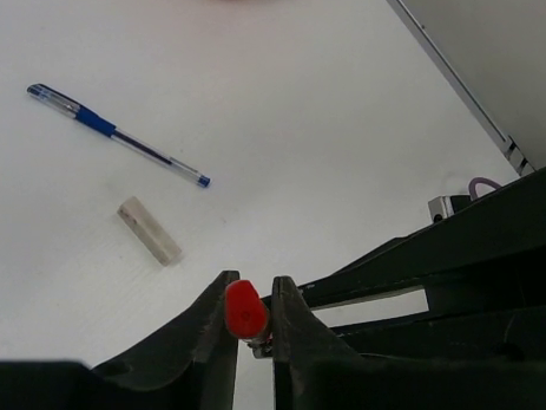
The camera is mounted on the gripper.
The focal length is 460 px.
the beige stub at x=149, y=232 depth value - 33 cm
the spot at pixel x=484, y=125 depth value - 64 cm
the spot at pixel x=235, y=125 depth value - 42 cm
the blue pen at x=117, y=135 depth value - 36 cm
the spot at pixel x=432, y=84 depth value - 60 cm
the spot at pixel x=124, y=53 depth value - 39 cm
